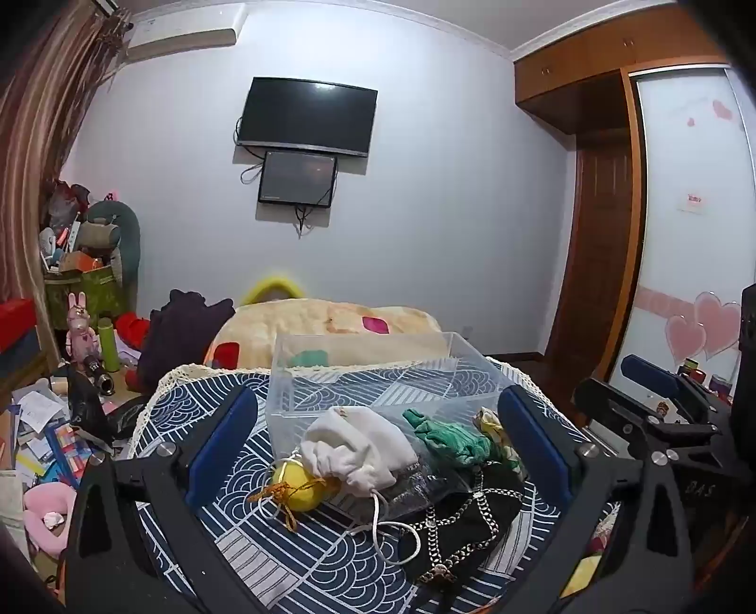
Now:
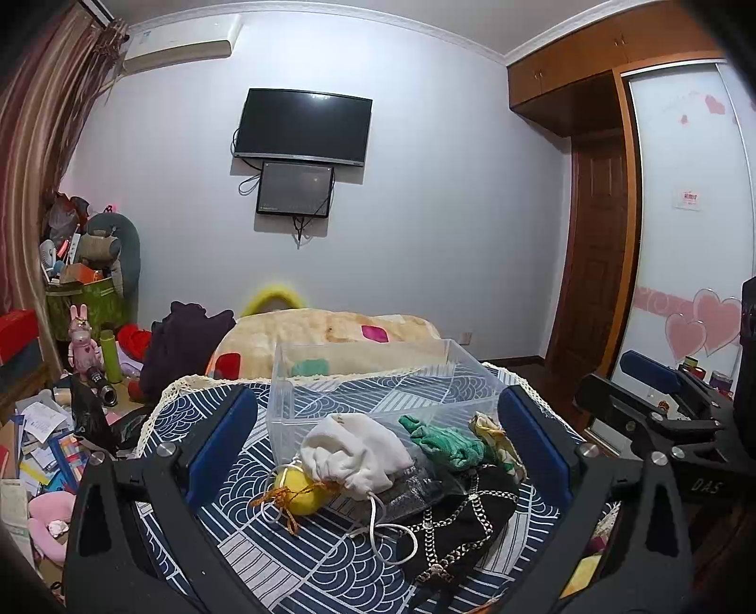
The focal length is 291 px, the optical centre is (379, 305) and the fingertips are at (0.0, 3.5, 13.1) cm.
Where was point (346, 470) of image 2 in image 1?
[349, 466]
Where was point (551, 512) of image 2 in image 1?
[554, 511]
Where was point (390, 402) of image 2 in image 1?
[391, 395]
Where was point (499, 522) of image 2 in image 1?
[504, 521]
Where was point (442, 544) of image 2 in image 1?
[446, 544]
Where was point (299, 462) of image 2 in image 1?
[299, 456]
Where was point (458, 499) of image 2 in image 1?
[462, 497]
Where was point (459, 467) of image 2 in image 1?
[466, 464]
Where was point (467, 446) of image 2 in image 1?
[473, 442]
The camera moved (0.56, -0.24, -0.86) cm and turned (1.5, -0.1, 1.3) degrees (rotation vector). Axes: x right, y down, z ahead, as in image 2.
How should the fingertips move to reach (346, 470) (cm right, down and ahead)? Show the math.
Same point in image 1: (349, 466)
Lens distortion: too large to triangulate
Depth ≈ 18.3 cm
Right of the camera ≈ -2.3 cm
Down from the camera ≈ 11.7 cm
Offset = (right, down, depth) − fingertips = (-2.3, 11.7, 18.3) − (0.0, 3.5, 13.1) = (-2.3, 8.2, 5.2) cm
Is that point where the fingertips would close? no
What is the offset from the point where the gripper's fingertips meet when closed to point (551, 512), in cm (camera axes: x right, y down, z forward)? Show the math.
Same point in image 1: (554, 511)
Lens distortion: too large to triangulate
Depth ≈ 18.9 cm
Right of the camera ≈ 16.6 cm
Down from the camera ≈ 19.9 cm
Offset = (right, down, depth) − fingertips = (16.6, 19.9, 18.9) − (0.0, 3.5, 13.1) = (16.6, 16.4, 5.8) cm
Is that point where the fingertips would close? no
